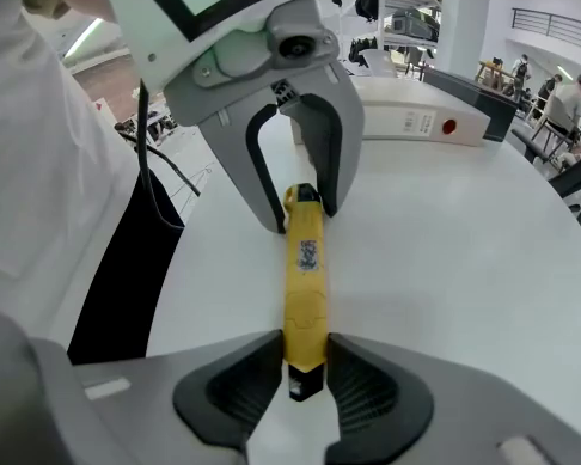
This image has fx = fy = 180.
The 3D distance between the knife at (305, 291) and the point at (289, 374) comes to 56 mm.
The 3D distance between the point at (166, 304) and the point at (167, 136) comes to 3127 mm.
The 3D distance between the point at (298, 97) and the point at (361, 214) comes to 111 mm.
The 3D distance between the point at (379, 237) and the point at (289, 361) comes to 119 mm.
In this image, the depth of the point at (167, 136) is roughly 2287 mm.
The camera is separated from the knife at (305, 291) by 112 mm.
